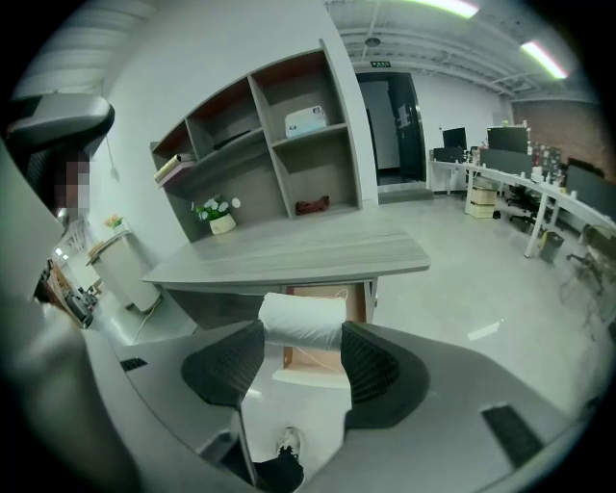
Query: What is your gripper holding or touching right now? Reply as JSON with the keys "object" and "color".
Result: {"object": "soft-looking roll or bundle", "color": "white"}
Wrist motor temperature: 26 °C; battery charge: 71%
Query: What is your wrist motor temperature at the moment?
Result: My wrist motor temperature is 26 °C.
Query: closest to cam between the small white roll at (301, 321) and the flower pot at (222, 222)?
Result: The small white roll is closer.
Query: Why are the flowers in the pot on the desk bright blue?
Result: The flowers in the pot on the desk aren't blue; they are white.
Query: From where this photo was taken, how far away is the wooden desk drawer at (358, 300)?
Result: About 30.0 centimeters from the camera.
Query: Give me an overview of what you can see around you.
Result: You are in an office with a grey desk in front of you, which has an open drawer below it and shelves above it holding a few items. A pot of flowers stands on the desk. To the right, across a shiny pale floor, there are white worktables with computer monitors and a dark doorway.
